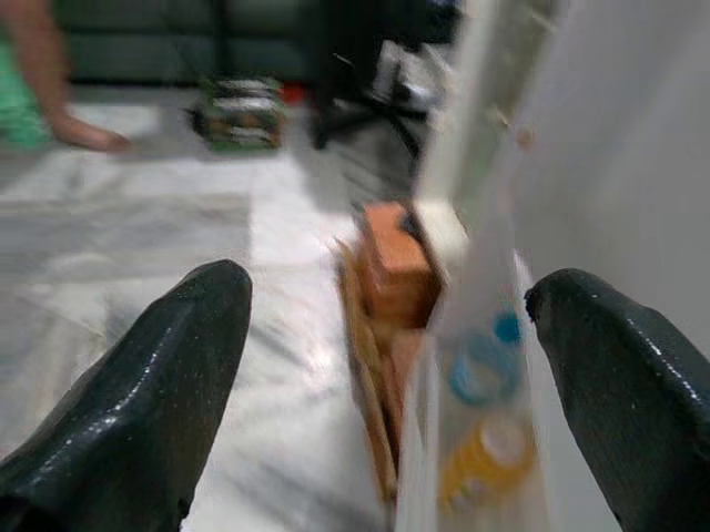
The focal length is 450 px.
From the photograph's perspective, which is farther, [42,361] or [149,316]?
[42,361]

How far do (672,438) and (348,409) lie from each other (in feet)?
2.708

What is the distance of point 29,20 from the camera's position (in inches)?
39.45

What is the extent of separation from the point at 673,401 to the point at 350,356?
2.877 ft

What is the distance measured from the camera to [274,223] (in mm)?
1160

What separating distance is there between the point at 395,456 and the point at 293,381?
247 mm

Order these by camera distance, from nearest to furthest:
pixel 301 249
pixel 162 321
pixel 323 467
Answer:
pixel 162 321 → pixel 323 467 → pixel 301 249

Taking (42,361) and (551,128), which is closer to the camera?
(551,128)

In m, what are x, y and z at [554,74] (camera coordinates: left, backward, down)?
(-0.133, -0.299, -0.123)

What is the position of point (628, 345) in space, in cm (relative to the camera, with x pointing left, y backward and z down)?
(-4.3, -7.0, 1.3)

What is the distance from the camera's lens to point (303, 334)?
3.094 ft

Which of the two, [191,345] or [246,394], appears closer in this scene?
[191,345]

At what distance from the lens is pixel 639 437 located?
0.218 ft

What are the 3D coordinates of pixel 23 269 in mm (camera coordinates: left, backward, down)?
(726, -985, 23)

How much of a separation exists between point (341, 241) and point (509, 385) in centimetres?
72.5

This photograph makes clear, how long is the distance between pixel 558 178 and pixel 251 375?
2.295ft

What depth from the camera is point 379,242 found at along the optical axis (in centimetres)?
89.7

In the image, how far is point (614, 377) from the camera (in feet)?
0.238

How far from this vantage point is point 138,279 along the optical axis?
0.996 m

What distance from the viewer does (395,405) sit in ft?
2.450

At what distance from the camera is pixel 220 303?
8.2cm

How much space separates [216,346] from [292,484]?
765mm

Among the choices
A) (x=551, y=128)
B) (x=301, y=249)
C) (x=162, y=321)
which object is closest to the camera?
(x=162, y=321)
